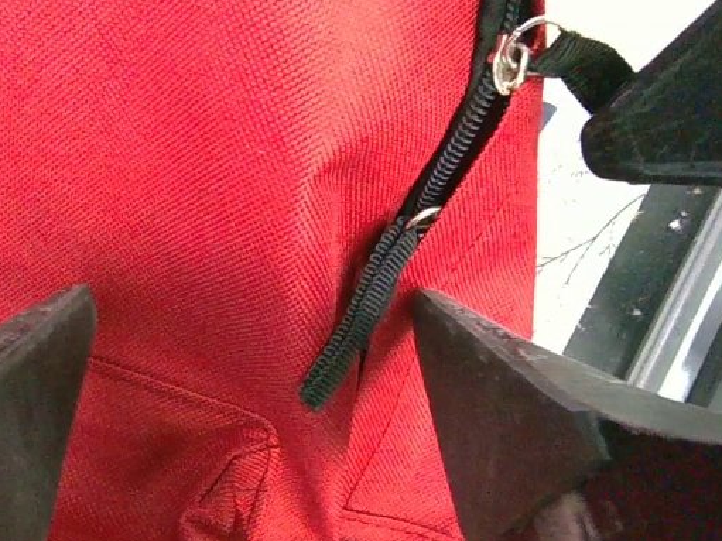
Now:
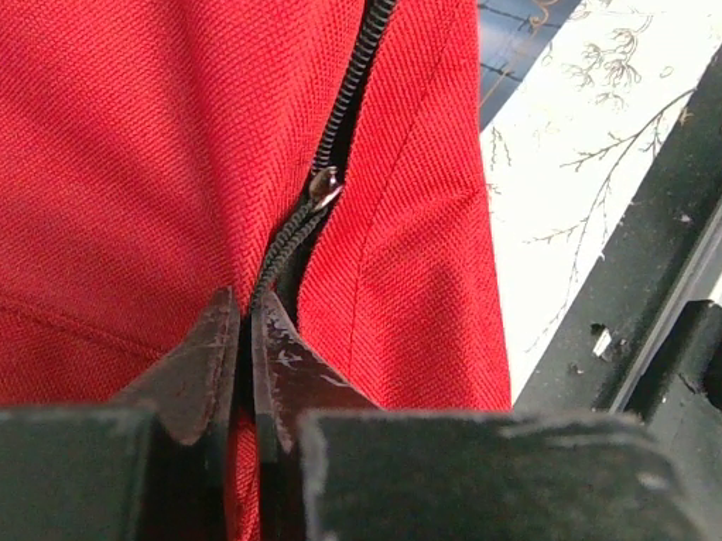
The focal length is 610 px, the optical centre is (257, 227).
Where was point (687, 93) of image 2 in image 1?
[638, 198]
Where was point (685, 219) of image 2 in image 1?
[637, 313]
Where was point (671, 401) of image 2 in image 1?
hidden
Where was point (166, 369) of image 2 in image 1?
on the gripper
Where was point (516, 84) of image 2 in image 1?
hidden
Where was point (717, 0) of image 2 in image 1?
hidden
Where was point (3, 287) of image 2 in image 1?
out of view
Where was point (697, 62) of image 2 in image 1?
hidden
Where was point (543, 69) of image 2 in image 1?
hidden
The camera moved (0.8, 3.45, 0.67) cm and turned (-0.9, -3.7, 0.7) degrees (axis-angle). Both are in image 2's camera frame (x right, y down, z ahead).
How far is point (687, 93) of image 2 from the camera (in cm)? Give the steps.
Same point in image 1: (638, 198)
Lens distortion: small
Corrected for the turn = (638, 198) rotated by (0.9, 3.7, -0.7) degrees = (695, 182)
Shift in y = 182 - 93 = 89 px
Pixels from centre = 182 - 227 = -45 px
Depth = (focal length * move down - pixels from centre * move ahead) / shift = (610 * 3.45 - (-45) * 0.67) / 89 = (2104.5 - (-30.15)) / 89 = 2134.65 / 89 = 24.0 cm
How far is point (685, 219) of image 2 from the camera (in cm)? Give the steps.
Same point in image 1: (637, 313)
Lens distortion: small
Corrected for the turn = (637, 313) rotated by (0.9, 3.7, -0.7) degrees = (694, 302)
Shift in y = 302 - 219 = 83 px
Pixels from centre = 302 - 227 = 75 px
Depth = (focal length * move down - pixels from centre * move ahead) / shift = (610 * 3.45 - 75 * 0.67) / 83 = (2104.5 - 50.25) / 83 = 2054.25 / 83 = 24.8 cm
